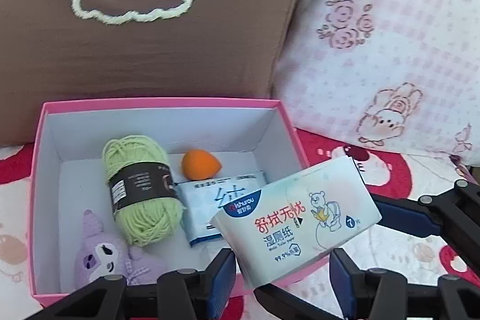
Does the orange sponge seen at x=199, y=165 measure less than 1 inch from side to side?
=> no
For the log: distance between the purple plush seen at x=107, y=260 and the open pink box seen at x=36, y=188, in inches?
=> about 4.0 inches
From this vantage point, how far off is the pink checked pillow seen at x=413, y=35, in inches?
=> about 17.2 inches
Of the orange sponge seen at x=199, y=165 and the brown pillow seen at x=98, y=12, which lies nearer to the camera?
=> the brown pillow
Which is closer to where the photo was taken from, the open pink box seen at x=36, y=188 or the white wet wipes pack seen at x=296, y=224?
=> the white wet wipes pack
